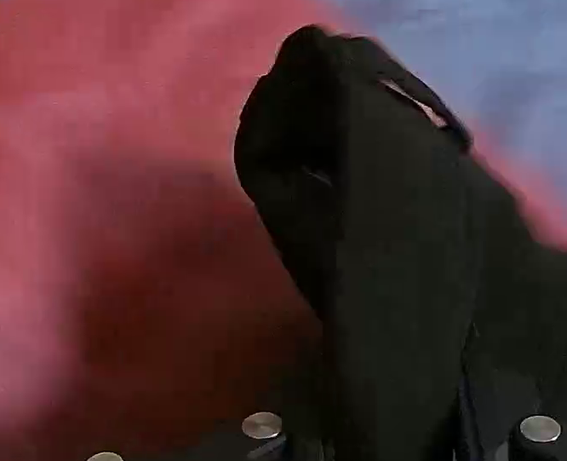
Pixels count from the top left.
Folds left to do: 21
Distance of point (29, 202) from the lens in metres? About 0.145 m.
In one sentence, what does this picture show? A dark piece of fabric with a loop near its top stands out against a blurry red and blue background, with round silver metal pieces along the bottom edge.
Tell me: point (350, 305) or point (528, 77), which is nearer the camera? Point (350, 305).
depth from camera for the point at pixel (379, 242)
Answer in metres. About 0.092 m.
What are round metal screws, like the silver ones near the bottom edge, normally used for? They are normally used to fasten parts together.
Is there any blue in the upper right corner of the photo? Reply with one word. Yes
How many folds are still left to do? 21 folds
